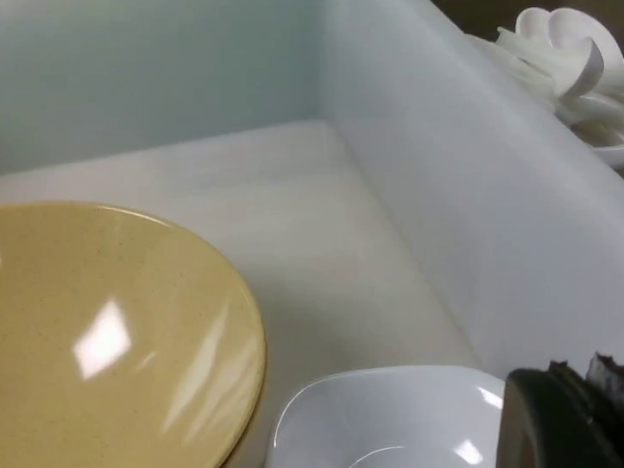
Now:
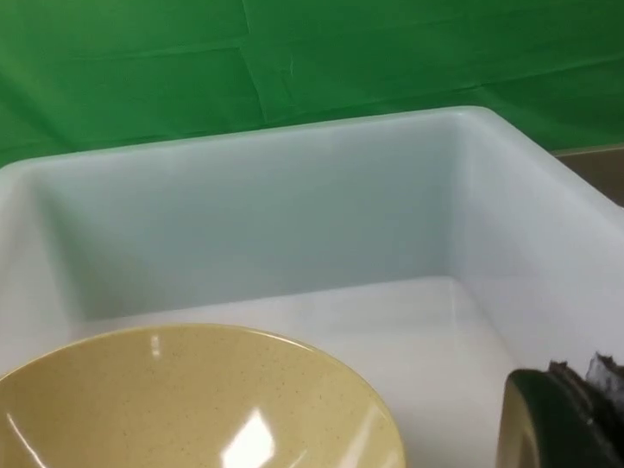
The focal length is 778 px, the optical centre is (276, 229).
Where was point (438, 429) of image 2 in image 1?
[307, 285]
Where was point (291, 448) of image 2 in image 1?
[153, 328]
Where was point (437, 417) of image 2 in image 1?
[306, 272]
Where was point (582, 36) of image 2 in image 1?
out of view
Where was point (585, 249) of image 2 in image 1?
[451, 100]
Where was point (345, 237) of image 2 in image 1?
[211, 82]
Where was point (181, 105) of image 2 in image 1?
out of view
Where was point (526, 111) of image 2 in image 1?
out of view
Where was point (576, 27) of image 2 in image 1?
out of view
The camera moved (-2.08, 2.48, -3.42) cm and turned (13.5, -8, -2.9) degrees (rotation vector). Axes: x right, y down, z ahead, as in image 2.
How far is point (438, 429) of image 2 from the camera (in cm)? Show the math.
Same point in image 1: (307, 285)
Lens distortion: small
Without the rotation = (307, 285) rotated by (-13.5, 8, 2.9) degrees = (414, 483)
Shift in y = 483 − 429 = 54 px
Pixels from centre = 483 − 229 = 254 px
Depth = (focal length × move down − pixels from centre × move ahead) / shift = (778 × 2.48 − 254 × (-3.42)) / 54 = (1929.44 − (-868.68)) / 54 = 2798.12 / 54 = 51.8 cm
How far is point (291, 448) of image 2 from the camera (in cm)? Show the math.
Same point in image 1: (153, 328)
Lens distortion: small
Without the rotation = (153, 328) rotated by (-13.5, 8, 2.9) degrees = (249, 517)
Shift in y = 517 − 448 = 69 px
Pixels from centre = 517 − 229 = 288 px
Depth = (focal length × move down − pixels from centre × move ahead) / shift = (778 × 2.48 − 288 × (-3.42)) / 69 = (1929.44 − (-984.96)) / 69 = 2914.4 / 69 = 42.2 cm
